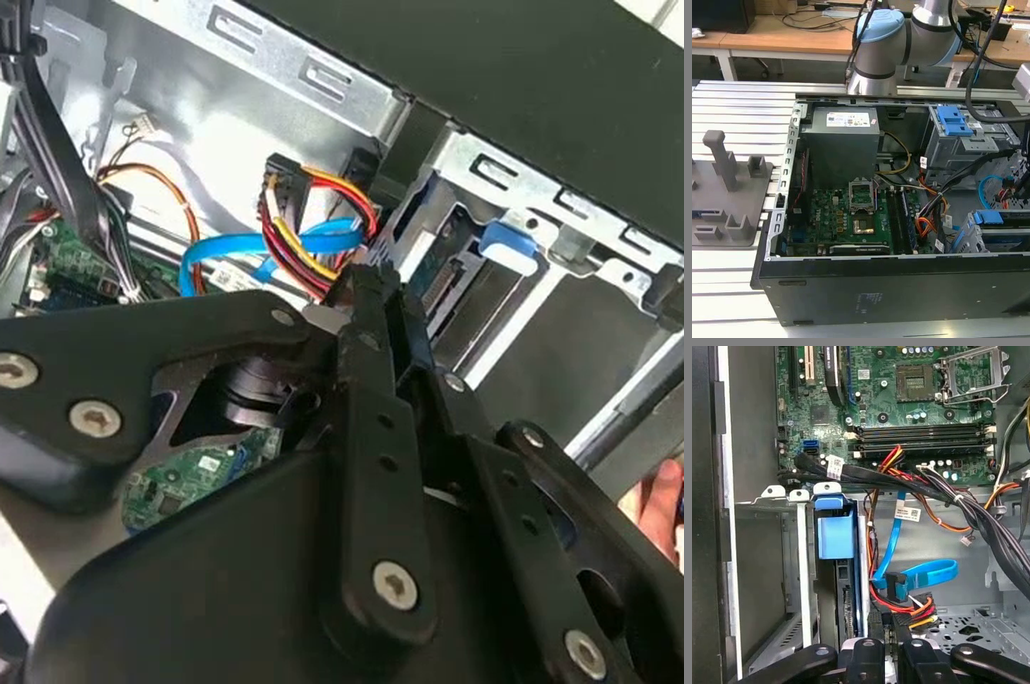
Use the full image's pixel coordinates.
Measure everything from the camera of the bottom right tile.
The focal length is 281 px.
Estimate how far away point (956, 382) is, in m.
0.313
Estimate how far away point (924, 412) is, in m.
0.315
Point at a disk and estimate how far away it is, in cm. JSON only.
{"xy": [836, 536], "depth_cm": 17.5}
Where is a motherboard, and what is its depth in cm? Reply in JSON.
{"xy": [927, 389], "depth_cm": 31.2}
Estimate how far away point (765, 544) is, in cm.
27.5
